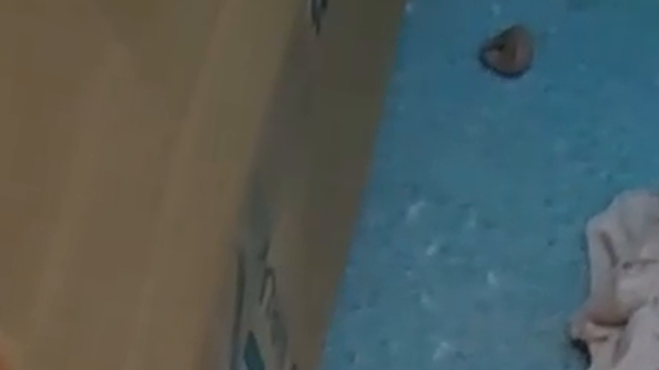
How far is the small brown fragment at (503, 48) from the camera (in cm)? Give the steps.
Endpoints: (479, 51), (534, 51)
True size ≈ 2.1 cm
Size in pixels = 534 - 479 = 55 px
Focal length ≈ 1140 px
Distance = focal length * true size / size in pixels = 1140 * 2.1 / 55 = 43.5 cm
